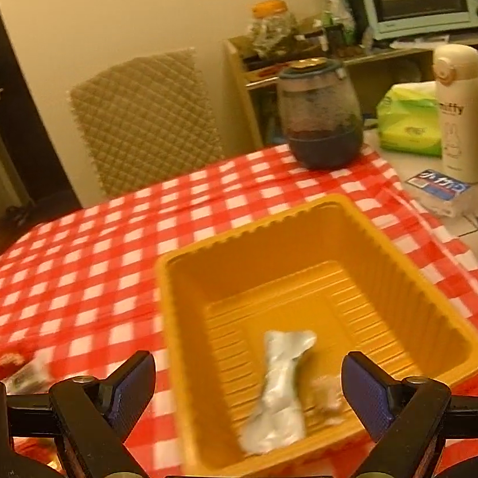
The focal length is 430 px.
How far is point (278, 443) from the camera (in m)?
0.291
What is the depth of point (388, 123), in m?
0.639
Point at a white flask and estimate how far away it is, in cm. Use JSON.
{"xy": [458, 65], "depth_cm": 43.7}
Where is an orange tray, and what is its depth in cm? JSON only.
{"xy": [314, 267], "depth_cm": 46.8}
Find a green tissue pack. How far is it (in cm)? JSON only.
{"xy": [407, 112], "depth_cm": 61.4}
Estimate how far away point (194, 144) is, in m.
1.312
